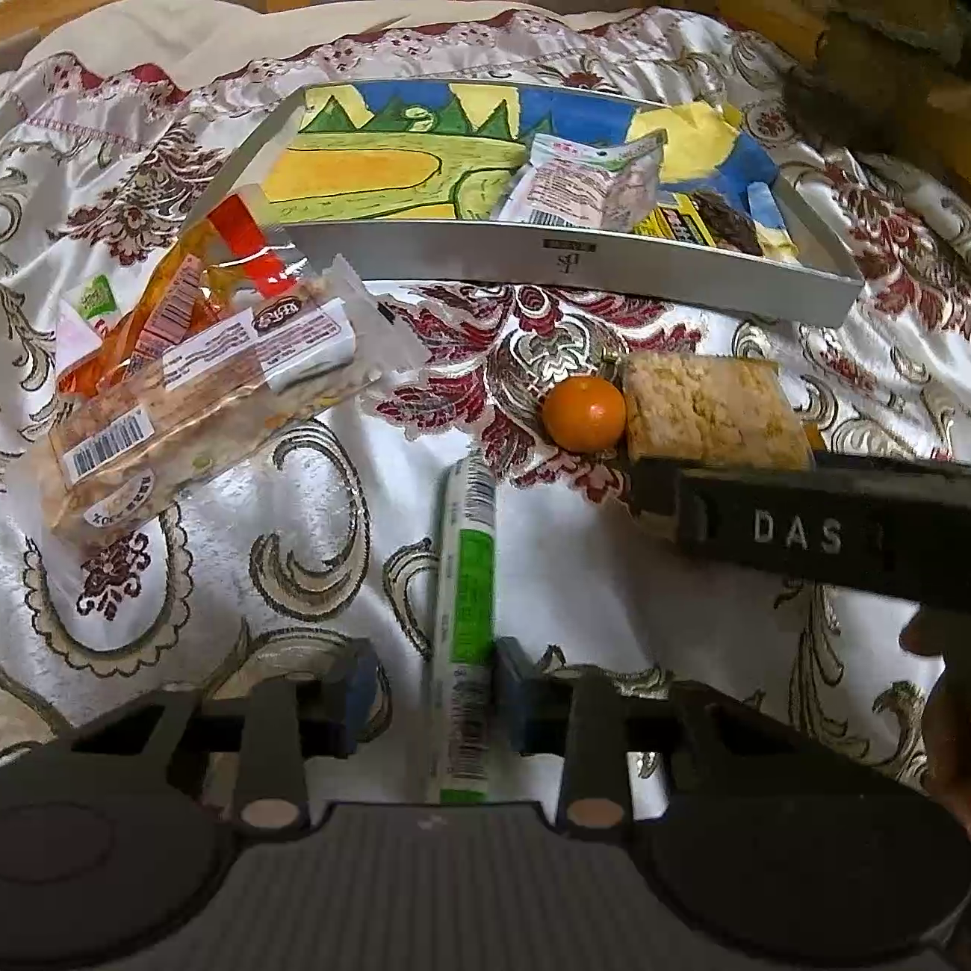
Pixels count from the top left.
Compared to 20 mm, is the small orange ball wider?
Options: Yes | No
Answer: Yes
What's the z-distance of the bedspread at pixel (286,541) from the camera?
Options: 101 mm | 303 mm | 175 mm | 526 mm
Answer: 175 mm
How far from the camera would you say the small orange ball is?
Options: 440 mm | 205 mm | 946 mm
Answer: 205 mm
